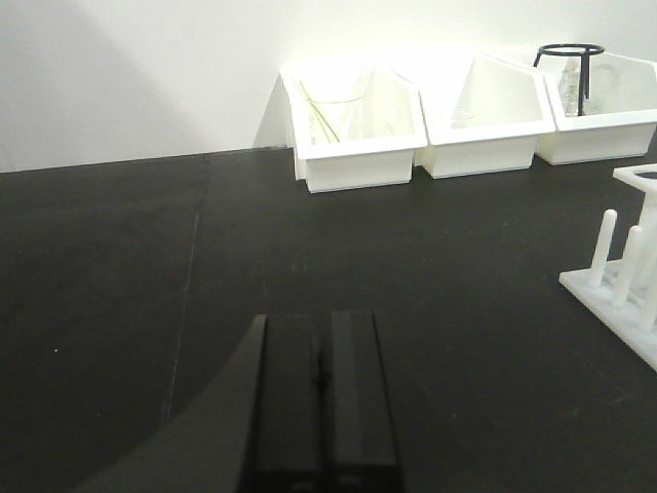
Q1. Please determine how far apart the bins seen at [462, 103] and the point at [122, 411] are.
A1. ~67.3 cm

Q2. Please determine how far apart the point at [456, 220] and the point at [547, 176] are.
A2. ~17.0 cm

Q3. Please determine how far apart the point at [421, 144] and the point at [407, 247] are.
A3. ~15.4 cm

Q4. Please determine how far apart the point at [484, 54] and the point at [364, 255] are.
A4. ~45.4 cm

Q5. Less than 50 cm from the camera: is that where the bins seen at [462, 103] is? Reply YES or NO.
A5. NO

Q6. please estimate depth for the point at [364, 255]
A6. ~49.6 cm

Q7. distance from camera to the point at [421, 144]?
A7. ~59.8 cm

